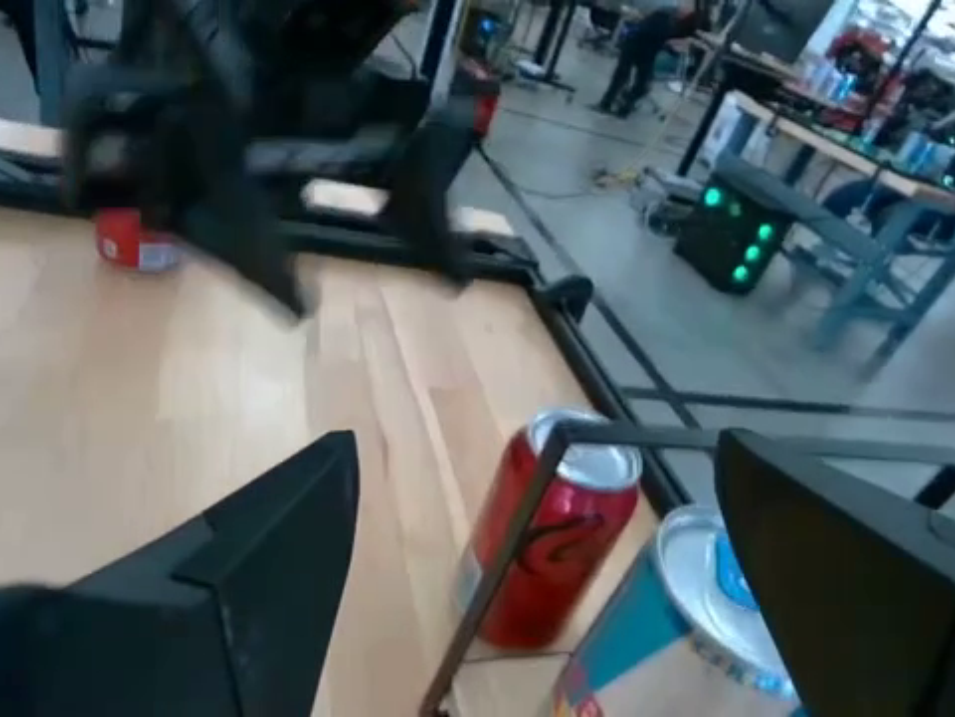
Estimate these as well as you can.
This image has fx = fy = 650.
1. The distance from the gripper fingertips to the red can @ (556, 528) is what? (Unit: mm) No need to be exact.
177 millimetres, roughly.
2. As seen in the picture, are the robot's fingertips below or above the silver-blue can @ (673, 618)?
The robot's fingertips appear above the silver-blue can @ (673, 618) in the picture.
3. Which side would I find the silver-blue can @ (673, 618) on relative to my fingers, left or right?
Right!
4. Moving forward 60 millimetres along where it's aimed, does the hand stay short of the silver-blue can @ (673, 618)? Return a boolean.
False
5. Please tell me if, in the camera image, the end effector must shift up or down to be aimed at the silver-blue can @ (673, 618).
Camera frame says down.
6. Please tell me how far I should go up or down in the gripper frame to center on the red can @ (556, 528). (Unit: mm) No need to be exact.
It's 109 millimetres down in the gripper's frame.
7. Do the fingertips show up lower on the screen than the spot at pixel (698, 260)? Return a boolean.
True.
